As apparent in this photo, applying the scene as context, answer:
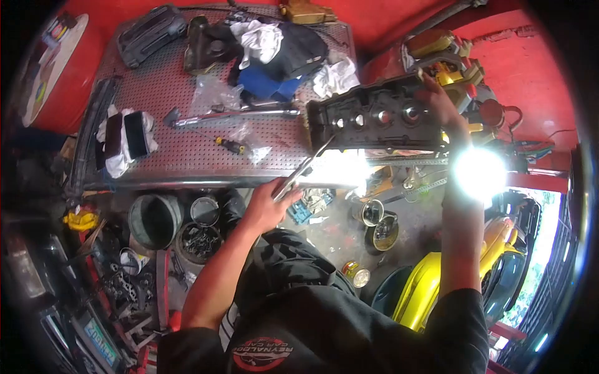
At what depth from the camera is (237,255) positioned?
31.7 cm

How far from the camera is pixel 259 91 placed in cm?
58.7

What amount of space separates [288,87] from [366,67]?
19.68 inches

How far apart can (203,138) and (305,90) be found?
0.411 meters

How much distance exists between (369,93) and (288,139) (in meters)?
0.335

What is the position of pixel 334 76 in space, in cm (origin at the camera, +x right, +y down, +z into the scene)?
(16.4, -44.4, 61.5)

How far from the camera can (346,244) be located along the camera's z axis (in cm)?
149.3

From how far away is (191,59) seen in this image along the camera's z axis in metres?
0.489

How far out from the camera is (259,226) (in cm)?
33.2

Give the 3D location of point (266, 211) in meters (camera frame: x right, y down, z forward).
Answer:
(-0.043, 0.033, 0.334)

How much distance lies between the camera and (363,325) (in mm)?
216

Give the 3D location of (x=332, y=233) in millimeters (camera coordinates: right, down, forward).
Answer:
(322, 311, 1436)

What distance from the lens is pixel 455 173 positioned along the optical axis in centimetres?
25.7

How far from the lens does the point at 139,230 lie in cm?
82.0

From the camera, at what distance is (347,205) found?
1424 mm

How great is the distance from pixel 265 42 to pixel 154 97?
44.0cm
